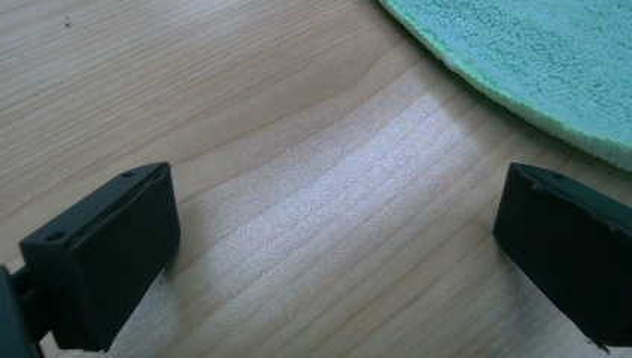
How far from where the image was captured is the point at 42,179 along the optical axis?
0.103 metres

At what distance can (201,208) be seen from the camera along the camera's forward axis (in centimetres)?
10.0

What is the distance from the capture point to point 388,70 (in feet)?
0.397

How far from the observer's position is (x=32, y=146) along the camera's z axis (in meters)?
0.107

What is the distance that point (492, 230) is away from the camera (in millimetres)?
98

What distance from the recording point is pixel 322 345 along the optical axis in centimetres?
8.6

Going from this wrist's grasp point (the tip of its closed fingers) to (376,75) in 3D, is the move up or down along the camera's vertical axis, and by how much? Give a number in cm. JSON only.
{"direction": "up", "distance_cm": 4.1}

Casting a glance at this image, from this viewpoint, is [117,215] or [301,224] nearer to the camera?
[117,215]

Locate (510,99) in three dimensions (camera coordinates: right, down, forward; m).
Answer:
(0.067, -0.027, 0.110)

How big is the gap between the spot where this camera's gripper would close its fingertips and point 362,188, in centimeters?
1.0

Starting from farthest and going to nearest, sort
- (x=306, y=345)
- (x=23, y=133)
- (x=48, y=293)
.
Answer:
(x=23, y=133) → (x=306, y=345) → (x=48, y=293)

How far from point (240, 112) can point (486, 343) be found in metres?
0.102

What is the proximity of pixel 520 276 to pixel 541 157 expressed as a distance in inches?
1.65

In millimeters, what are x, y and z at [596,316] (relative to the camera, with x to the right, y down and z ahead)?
(54, 26, 61)

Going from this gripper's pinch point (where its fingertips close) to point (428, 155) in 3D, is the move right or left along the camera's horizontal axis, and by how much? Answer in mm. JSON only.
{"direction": "right", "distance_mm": 28}

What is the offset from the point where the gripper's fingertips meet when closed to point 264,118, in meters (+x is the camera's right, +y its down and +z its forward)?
(-0.028, -0.023, 0.001)

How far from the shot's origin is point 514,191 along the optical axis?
78 mm

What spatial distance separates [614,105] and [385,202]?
0.091 meters

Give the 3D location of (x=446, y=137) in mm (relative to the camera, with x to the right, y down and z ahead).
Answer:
(44, -14, 110)

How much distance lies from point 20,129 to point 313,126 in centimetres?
10.0

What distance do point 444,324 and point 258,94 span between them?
0.308 ft

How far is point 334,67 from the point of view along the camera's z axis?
12.1 centimetres

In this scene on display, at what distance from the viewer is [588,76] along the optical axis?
0.119m

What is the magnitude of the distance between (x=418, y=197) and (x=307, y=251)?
0.038m

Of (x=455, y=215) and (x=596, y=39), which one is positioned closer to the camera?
(x=455, y=215)

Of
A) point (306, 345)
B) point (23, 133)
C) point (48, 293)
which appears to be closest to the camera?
point (48, 293)

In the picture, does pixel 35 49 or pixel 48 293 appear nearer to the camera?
pixel 48 293
